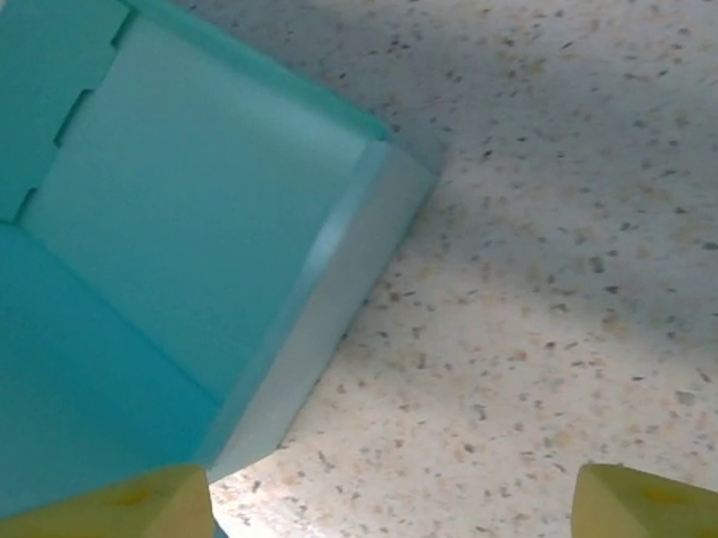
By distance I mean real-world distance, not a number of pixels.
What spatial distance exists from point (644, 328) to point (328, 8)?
5.61 inches

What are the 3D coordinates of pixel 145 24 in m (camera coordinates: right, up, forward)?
(-0.081, 0.093, 0.240)

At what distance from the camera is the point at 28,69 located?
226 millimetres

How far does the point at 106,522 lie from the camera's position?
0.074 meters

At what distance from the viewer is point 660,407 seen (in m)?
0.158

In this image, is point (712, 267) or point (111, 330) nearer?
point (712, 267)

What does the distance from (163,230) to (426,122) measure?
10.2 cm

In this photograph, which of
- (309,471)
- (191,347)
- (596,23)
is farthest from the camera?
(191,347)

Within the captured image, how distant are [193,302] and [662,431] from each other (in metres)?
0.151

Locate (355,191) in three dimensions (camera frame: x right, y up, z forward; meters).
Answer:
(-0.001, 0.019, 0.153)

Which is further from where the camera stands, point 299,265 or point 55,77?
point 55,77

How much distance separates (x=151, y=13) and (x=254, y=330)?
0.121 metres

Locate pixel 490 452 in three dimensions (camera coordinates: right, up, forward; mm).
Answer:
(37, -51, 174)

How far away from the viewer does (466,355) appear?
7.08 inches

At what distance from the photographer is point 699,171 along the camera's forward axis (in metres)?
0.160

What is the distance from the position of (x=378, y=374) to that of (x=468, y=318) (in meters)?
0.032

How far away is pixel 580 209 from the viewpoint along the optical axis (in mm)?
171

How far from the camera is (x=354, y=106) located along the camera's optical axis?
0.651 ft

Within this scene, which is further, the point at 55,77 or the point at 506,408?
the point at 55,77

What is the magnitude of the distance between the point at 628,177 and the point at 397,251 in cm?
6.9

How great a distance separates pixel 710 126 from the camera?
0.160m

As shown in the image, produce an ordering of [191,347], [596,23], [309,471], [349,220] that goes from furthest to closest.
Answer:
1. [191,347]
2. [309,471]
3. [596,23]
4. [349,220]

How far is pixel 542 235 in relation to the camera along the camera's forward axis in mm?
175
